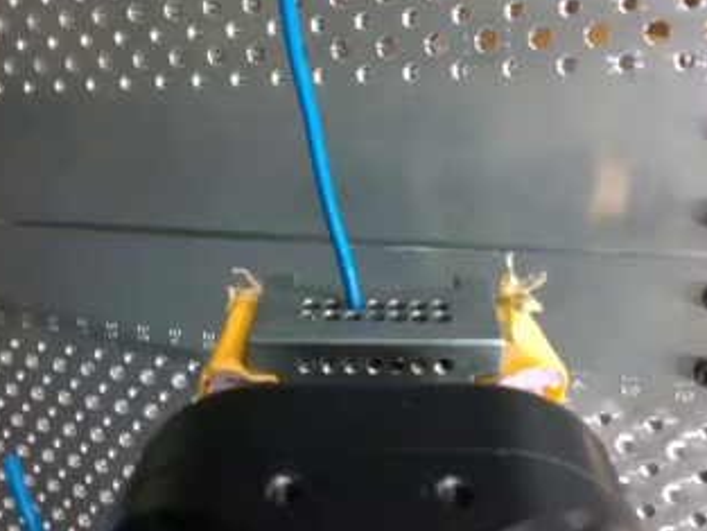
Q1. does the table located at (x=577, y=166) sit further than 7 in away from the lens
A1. Yes.

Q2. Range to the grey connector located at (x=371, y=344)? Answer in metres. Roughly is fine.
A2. 0.11 m.

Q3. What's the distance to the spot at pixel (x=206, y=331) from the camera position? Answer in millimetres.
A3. 343 mm.

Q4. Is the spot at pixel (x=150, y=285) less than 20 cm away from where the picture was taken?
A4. No.

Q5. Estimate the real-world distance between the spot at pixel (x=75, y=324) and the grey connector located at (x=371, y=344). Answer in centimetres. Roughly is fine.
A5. 31 cm.

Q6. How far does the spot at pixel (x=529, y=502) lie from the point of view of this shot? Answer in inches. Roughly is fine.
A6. 3 in.

